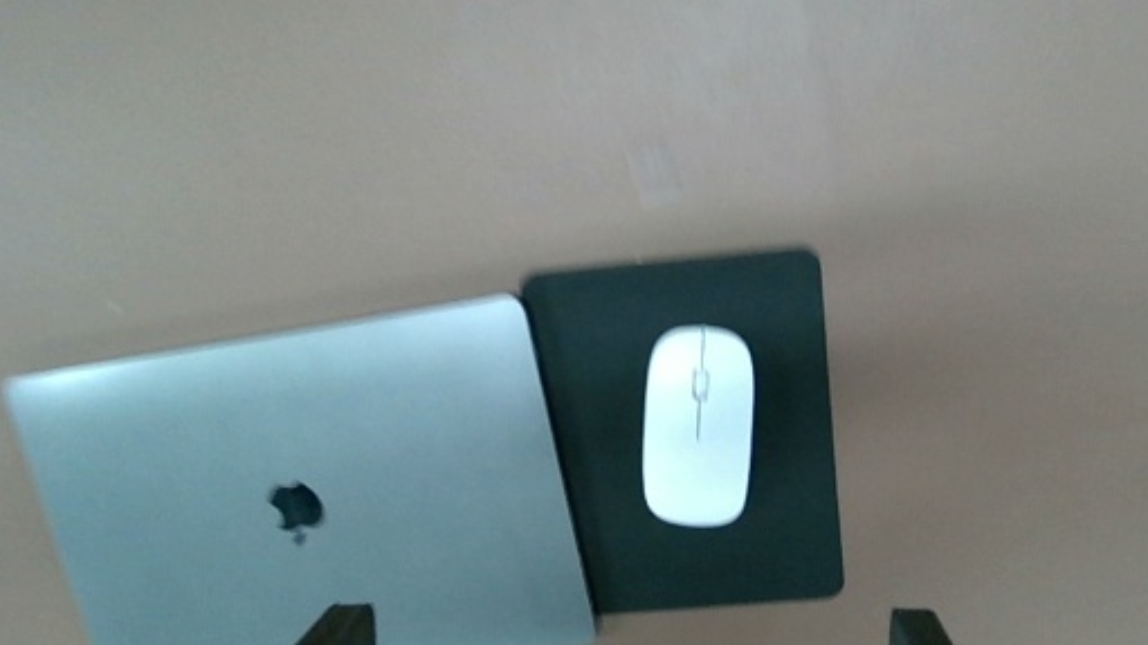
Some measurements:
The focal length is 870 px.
Operator: Does a 3 cm opening suffice to grasp the mouse located at (699, 367) across its width?
A: No B: Yes
Robot: A: No
Operator: Give the true size of the mouse located at (699, 367) along its longest axis.
A: 49 cm B: 6 cm C: 24 cm D: 11 cm
Robot: D: 11 cm
